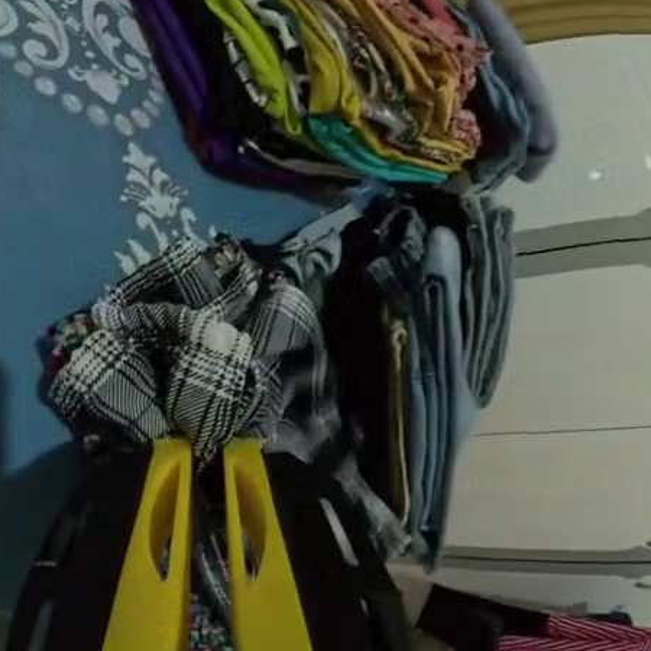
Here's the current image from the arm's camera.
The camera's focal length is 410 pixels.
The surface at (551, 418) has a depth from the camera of 143.6 centimetres.
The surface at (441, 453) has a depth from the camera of 45.1 centimetres.
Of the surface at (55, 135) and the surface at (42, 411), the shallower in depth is the surface at (42, 411).
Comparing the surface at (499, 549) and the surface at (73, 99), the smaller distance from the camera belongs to the surface at (73, 99).
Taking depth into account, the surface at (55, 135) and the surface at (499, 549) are 207.5 centimetres apart.
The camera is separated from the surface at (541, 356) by 140.5 centimetres.
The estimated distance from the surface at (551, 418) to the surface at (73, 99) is 163.5 centimetres.
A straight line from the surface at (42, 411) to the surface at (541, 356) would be 152.8 centimetres long.
